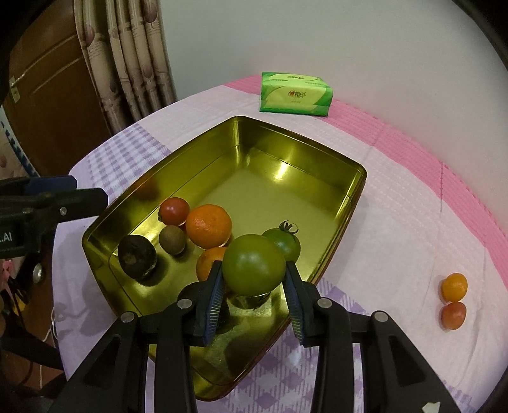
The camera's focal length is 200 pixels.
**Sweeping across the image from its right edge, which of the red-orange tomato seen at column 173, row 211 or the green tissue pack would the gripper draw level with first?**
the green tissue pack

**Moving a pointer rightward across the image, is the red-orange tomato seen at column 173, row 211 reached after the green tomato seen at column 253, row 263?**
no

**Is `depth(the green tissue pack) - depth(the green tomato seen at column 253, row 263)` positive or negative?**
positive

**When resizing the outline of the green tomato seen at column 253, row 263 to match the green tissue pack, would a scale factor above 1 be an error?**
no

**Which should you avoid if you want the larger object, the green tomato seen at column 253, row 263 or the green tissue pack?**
the green tomato

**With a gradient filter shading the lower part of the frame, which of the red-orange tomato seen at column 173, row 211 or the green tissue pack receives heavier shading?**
the red-orange tomato

